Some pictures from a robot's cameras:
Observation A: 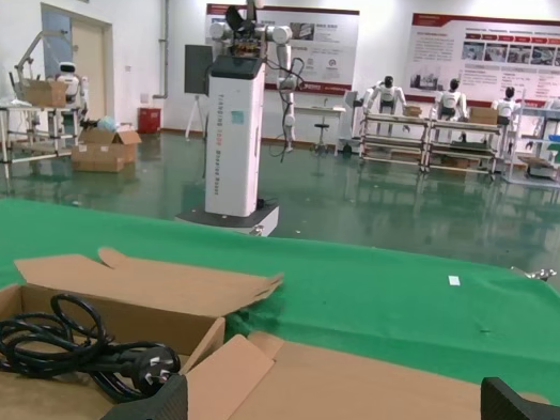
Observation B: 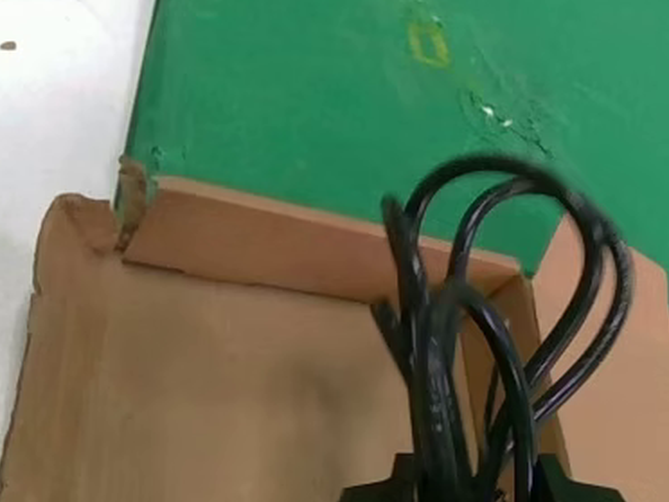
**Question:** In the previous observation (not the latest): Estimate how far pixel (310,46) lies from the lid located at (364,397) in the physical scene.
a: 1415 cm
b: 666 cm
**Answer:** b

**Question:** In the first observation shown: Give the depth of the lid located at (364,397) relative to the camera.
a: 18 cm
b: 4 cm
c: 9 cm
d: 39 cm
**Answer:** d

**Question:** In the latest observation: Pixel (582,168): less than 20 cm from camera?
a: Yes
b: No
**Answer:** b

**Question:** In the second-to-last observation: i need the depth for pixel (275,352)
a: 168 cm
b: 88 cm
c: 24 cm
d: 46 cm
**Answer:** d

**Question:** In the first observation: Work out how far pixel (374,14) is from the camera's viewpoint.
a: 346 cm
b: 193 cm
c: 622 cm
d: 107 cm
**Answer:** c

